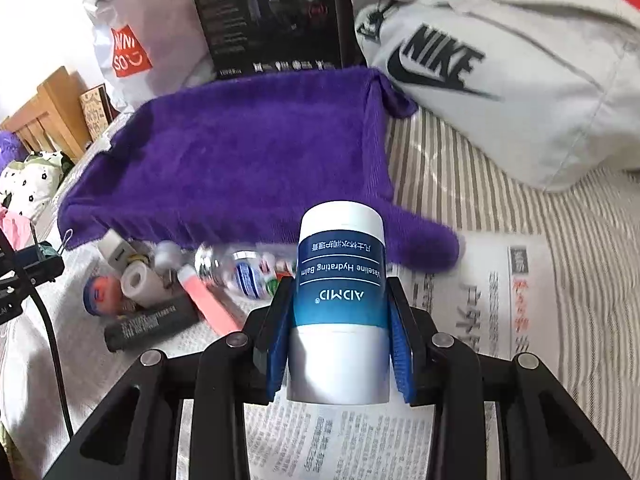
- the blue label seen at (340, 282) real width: 1.2 inches
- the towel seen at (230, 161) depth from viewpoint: 10.5 inches
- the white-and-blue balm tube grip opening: 1.2 inches
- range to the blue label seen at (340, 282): 3.6 inches
